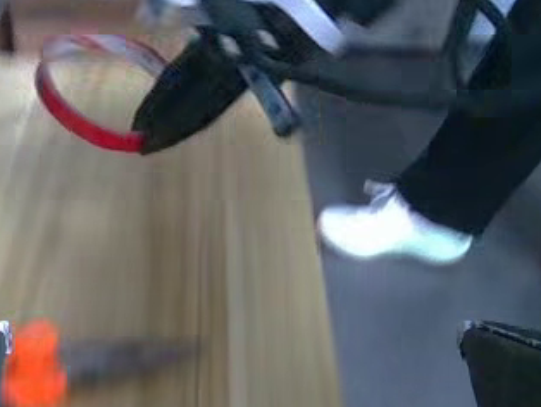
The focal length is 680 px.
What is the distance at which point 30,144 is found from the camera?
444 mm

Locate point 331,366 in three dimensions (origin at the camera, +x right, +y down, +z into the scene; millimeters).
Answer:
(30, 82, 342)

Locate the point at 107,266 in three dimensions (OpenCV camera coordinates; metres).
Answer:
(-0.090, 0.035, 0.369)

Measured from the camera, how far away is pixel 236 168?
0.457 m

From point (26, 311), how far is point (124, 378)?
2.60 inches

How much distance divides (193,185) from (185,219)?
3.4 centimetres

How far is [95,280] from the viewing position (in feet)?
1.183

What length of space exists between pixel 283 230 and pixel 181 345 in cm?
11.2

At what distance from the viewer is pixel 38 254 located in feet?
1.210

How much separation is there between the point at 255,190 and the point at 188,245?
0.069 meters

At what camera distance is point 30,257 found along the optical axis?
1.198 ft

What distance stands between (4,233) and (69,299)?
65mm

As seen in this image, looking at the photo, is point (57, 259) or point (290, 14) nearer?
point (290, 14)

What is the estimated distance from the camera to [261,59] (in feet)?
0.996

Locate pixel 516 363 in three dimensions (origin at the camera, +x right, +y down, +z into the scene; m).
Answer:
(0.033, 0.022, 0.095)

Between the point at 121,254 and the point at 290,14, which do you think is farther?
the point at 121,254

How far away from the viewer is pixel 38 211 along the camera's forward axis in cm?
39.6

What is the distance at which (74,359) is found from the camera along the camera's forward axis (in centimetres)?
30.8

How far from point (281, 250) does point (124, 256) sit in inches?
3.59

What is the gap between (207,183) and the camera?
44.0cm
